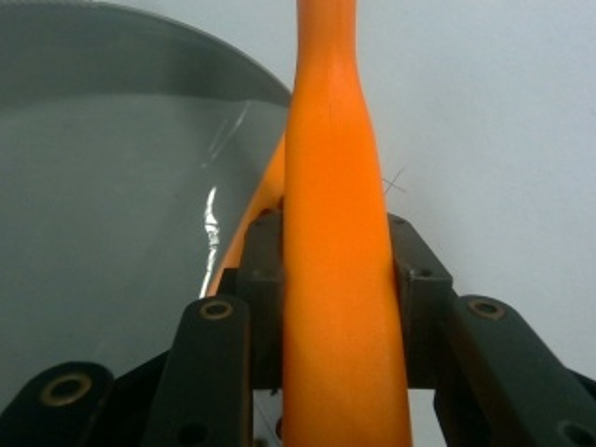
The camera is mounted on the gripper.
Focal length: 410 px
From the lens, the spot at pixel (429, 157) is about 180 millimeters away.
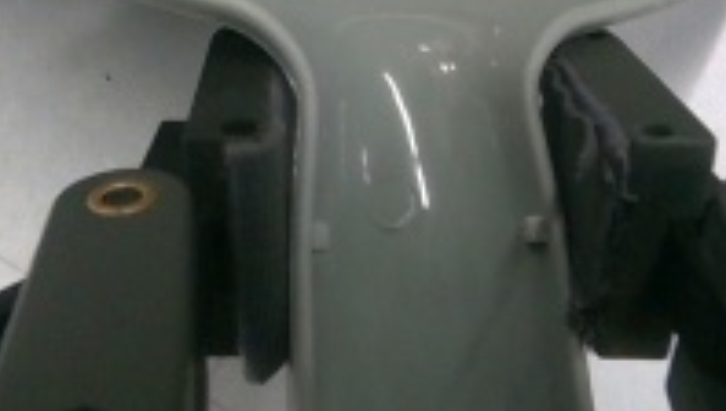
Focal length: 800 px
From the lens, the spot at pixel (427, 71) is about 94 millimeters away.
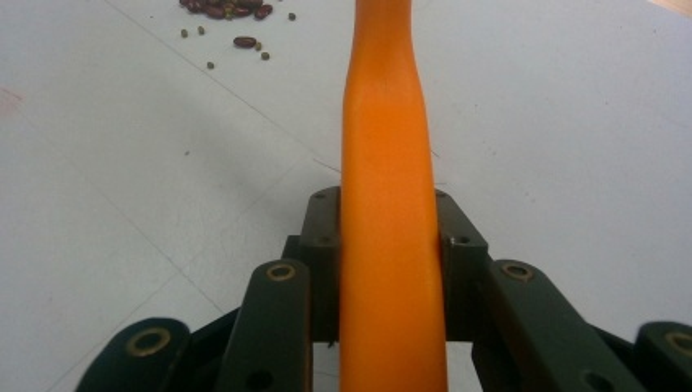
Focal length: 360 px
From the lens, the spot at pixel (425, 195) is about 87 millimeters away.
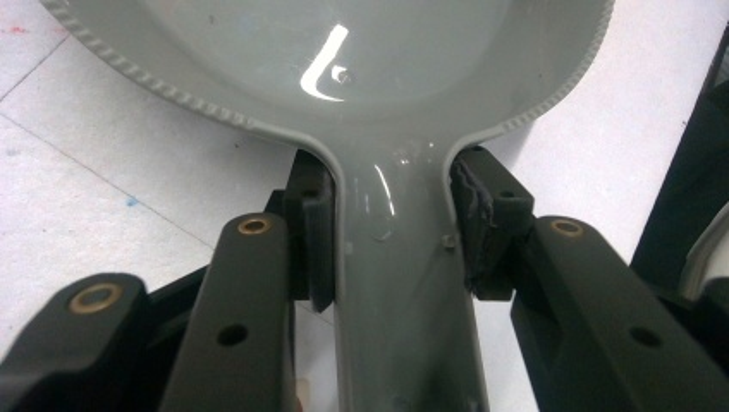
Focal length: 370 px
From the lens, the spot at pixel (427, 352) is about 79 millimeters away.
